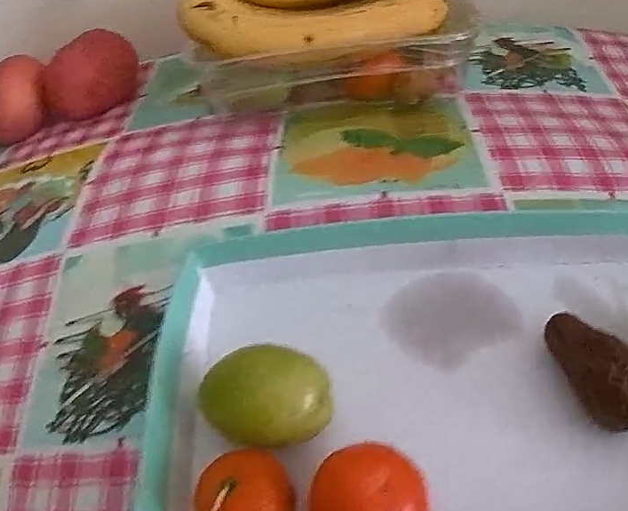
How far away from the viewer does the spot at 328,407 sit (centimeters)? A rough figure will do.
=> About 19 cm
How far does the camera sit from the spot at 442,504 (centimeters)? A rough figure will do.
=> About 17 cm
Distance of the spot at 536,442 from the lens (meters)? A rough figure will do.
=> About 0.18 m
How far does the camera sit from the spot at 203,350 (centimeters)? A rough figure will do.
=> About 24 cm
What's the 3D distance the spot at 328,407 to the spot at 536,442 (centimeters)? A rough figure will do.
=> About 8 cm
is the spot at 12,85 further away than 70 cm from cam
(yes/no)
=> No
